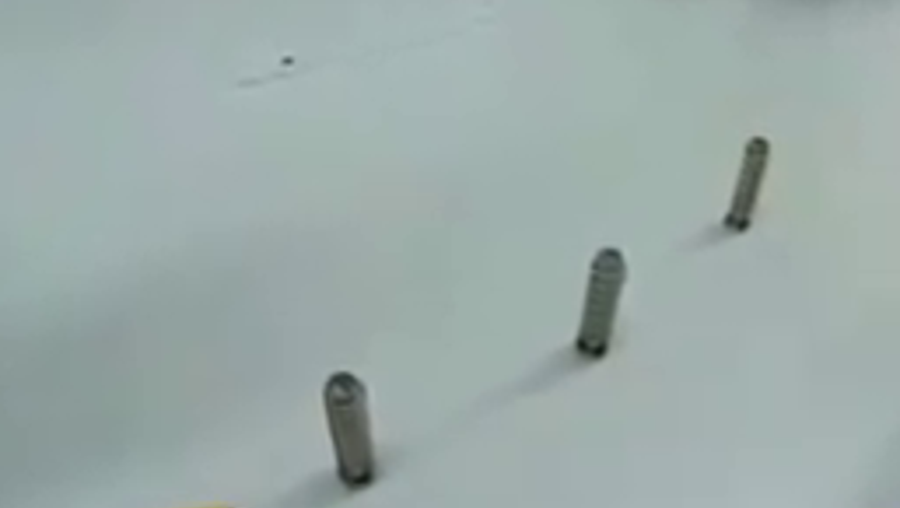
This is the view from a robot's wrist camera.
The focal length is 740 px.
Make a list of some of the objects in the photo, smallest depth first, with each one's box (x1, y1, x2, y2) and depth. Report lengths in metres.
1. small metal cylinder: [322, 371, 375, 487], 0.245 m
2. small metal cylinder: [578, 249, 627, 357], 0.314 m

